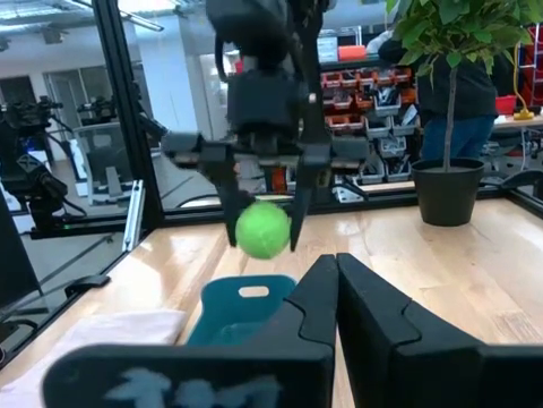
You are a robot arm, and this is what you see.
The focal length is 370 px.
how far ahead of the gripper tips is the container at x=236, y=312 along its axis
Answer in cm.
24.2
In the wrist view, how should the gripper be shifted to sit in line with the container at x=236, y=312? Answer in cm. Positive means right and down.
-7.9, +19.7
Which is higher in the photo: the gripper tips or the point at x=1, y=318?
the gripper tips
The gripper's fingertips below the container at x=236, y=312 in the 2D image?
no
